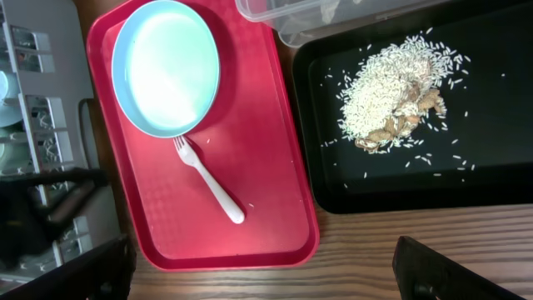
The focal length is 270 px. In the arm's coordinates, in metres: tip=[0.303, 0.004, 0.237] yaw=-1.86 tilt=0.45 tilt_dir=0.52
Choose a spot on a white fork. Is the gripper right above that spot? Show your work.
White fork: pixel (189, 157)
Going straight down, the gripper lands at: (331, 154)
Gap right in the image ≈ -0.198 m
Gap up in the image ≈ -0.014 m
Image right, in the arm's axes = (cos(yaw), sin(yaw)) = (cos(-1.86), sin(-1.86)) = (-0.285, -0.958)
Image up, in the arm's axes = (-sin(yaw), cos(yaw)) = (0.958, -0.285)
Move = gap right × image right + gap up × image up = -0.198 × (-0.285, -0.958) + (-0.014) × (0.958, -0.285) = (0.043, 0.194) m
Target = tip + move = (0.303, 0.004) + (0.043, 0.194) = (0.346, 0.198) m
Distance to move = √(0.043² + 0.194²) = 0.199 m
Lined up (within 0.02 m)? 0.199 ≥ 0.02, so no
